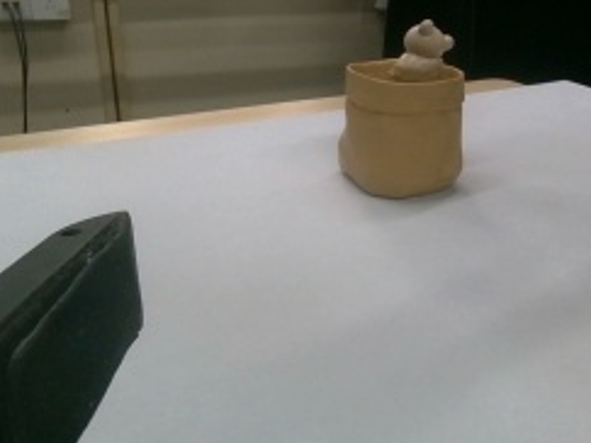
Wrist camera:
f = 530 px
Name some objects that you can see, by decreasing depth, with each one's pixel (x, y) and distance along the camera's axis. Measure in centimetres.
beige toy bear: [421, 62], 35.3 cm
brown fabric pouch: [400, 139], 32.4 cm

